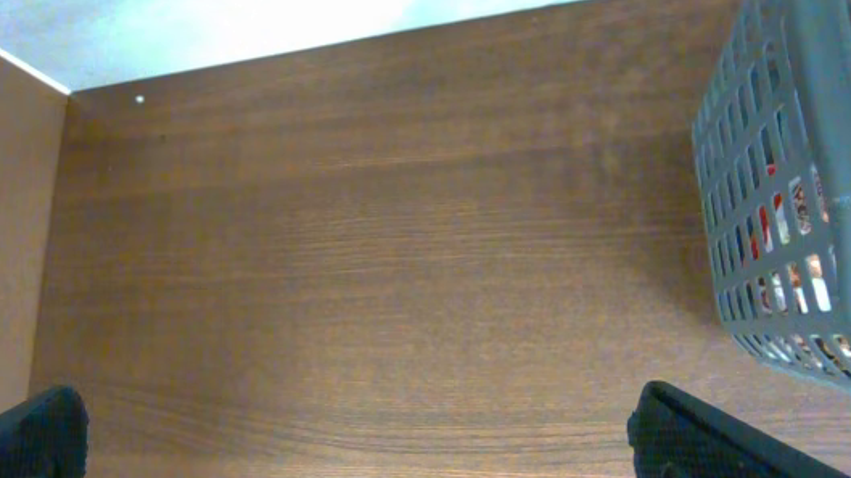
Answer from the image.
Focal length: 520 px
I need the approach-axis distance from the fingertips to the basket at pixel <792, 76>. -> Roughly 0.145m ahead of the tips.
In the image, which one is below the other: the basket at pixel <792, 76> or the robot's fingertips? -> The robot's fingertips appear below the basket at pixel <792, 76> in the image.
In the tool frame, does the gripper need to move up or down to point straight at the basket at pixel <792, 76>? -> Shift up.
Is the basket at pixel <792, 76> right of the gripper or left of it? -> Confirmed: right.
